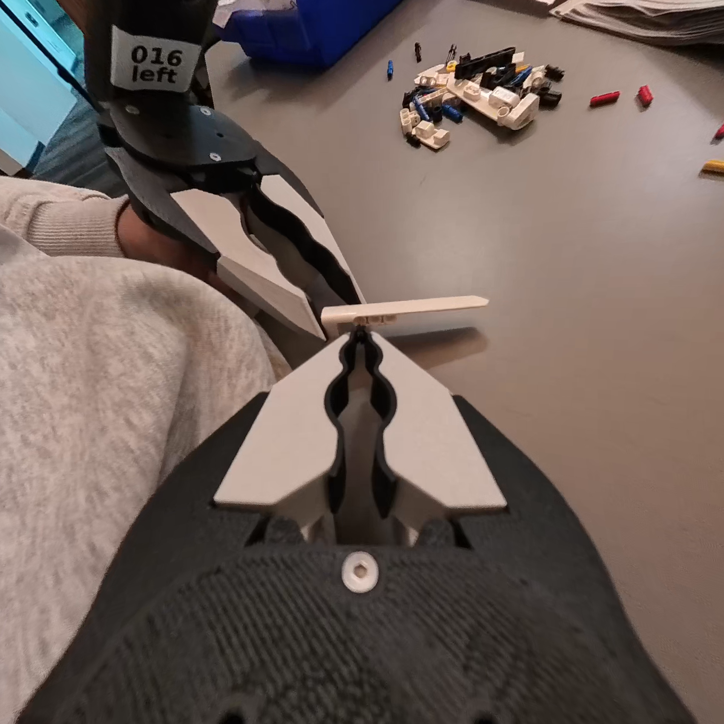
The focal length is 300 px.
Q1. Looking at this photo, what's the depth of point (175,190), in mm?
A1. The camera is 151 millimetres from point (175,190).

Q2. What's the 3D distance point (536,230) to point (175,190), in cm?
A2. Just about 19.9 centimetres.

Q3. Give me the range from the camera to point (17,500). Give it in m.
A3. Point (17,500) sits about 0.080 metres away.

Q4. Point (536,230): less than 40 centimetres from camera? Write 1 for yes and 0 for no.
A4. 1

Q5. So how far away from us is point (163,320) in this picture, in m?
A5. It's 0.130 metres away.

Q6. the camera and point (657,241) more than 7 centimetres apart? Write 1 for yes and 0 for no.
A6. 1

